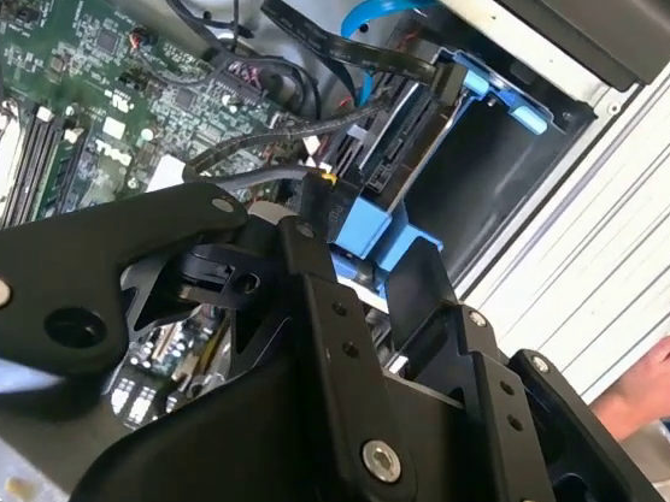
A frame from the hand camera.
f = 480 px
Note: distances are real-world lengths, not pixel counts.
What is the distance between pixel x=576, y=37 and pixel x=263, y=384, measured point to point? Roughly is fine.
Answer: 17cm
Find the depth of pixel x=423, y=426. Roughly is fine.
Answer: 9cm
Report the depth value at pixel x=63, y=225. Roughly is fine.
Answer: 8cm
Tell me how far into the scene pixel x=35, y=247 sits, measured from the camera. Roughly is fine.
Answer: 7cm
